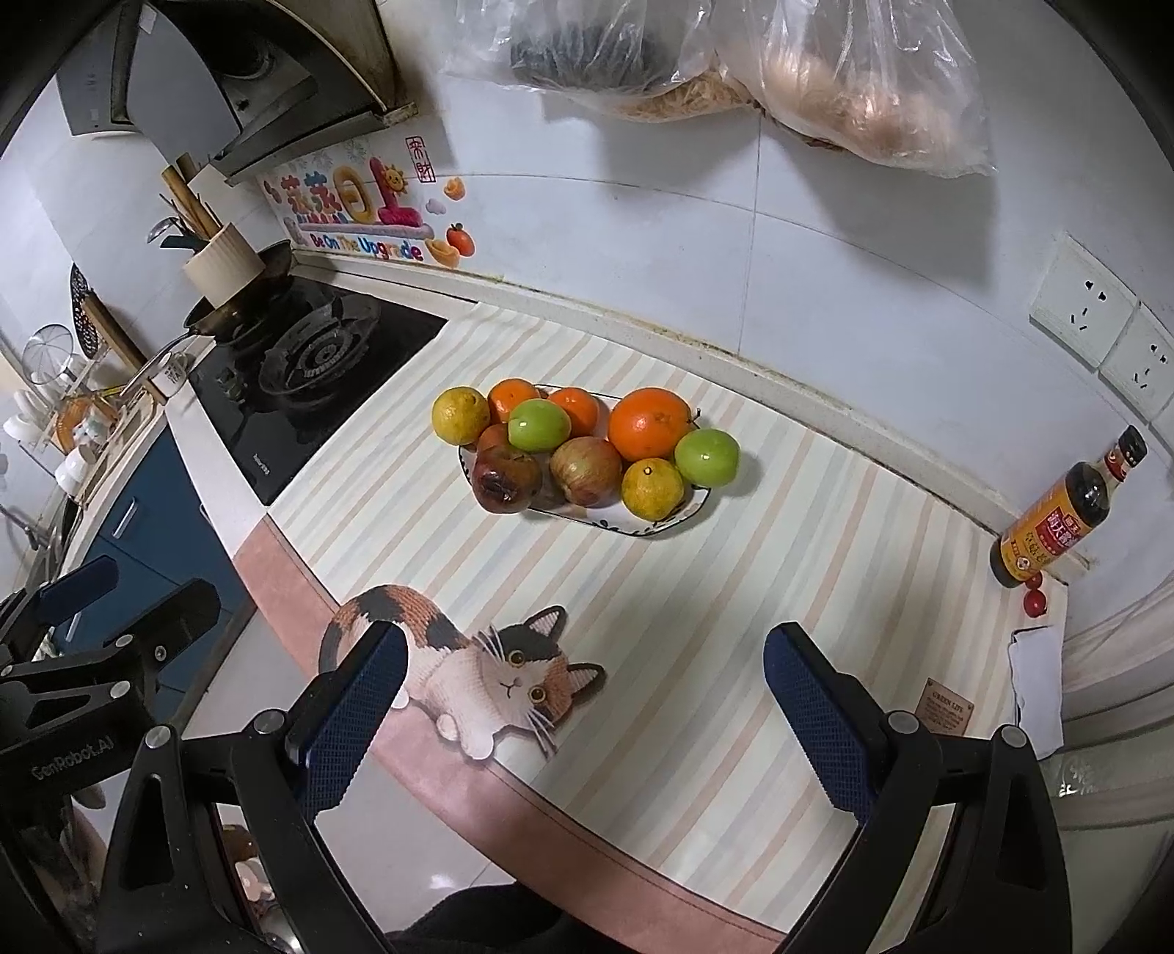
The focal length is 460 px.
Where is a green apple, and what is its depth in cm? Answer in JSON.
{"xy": [706, 455], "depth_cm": 39.3}
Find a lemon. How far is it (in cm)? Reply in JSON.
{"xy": [458, 412], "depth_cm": 44.5}
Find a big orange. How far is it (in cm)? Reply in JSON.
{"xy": [646, 425], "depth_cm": 42.1}
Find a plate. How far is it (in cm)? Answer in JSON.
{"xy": [613, 518], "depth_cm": 44.0}
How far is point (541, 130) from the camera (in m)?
0.366
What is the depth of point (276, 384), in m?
0.619
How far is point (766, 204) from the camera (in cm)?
31.7
